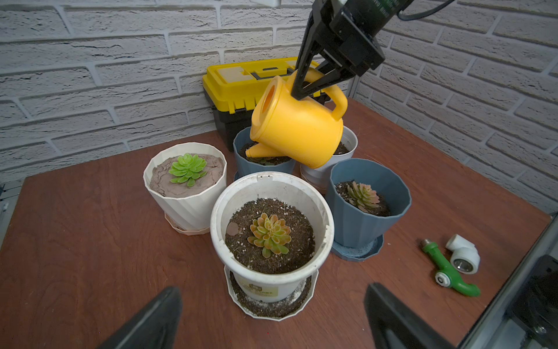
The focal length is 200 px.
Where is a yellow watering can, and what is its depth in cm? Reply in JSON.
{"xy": [297, 130], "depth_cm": 28.2}
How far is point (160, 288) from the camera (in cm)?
33.1
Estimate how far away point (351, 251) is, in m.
0.384
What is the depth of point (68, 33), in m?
0.401
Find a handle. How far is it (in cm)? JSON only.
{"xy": [338, 114], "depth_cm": 29.0}
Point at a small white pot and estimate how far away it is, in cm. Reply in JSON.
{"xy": [254, 280], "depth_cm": 21.1}
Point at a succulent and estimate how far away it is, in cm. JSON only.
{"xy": [270, 230], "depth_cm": 27.7}
